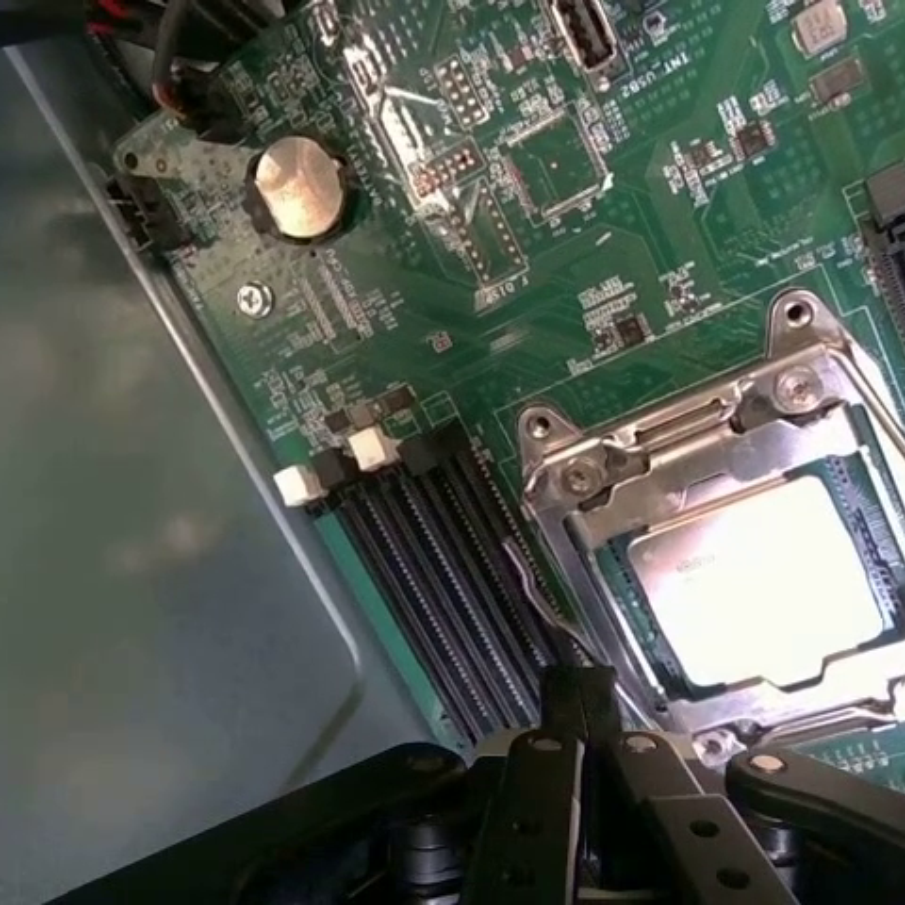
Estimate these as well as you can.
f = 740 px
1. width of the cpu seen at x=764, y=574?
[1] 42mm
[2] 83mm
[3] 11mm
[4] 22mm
1
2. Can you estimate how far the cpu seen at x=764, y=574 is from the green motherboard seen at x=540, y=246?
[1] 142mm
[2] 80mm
2
